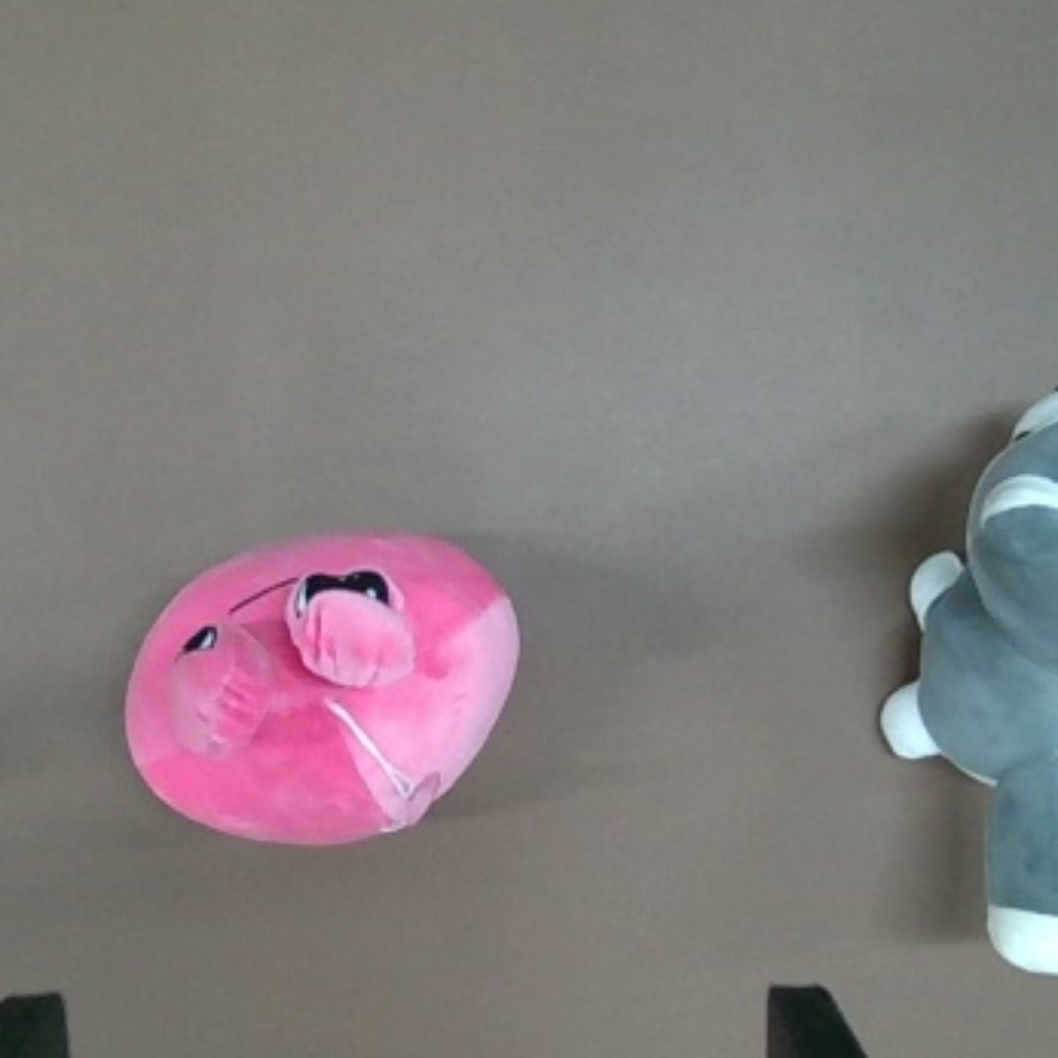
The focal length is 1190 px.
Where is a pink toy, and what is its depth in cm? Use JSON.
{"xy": [319, 689], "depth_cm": 49.2}
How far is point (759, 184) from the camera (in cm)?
63.3
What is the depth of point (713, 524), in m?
0.65
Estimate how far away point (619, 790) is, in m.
0.65
